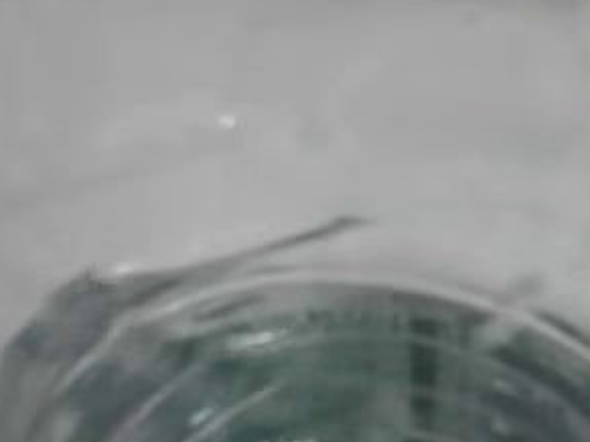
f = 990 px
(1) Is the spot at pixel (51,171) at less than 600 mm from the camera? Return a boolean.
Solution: true
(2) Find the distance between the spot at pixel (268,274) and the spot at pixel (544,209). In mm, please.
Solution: 105 mm
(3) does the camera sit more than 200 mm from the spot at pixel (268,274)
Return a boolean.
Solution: true
